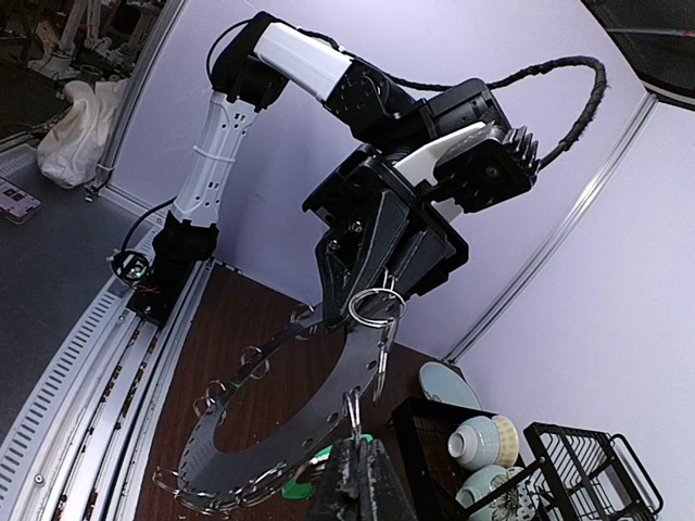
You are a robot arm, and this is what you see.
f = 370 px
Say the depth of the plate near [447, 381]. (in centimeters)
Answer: 83.8 cm
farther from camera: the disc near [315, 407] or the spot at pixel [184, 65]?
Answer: the spot at pixel [184, 65]
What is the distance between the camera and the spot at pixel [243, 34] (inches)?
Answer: 15.4 in
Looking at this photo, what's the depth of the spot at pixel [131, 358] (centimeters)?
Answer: 43.3 cm
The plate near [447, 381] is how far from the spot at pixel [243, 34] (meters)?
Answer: 0.820 m
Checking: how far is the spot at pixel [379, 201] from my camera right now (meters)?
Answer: 0.197 m
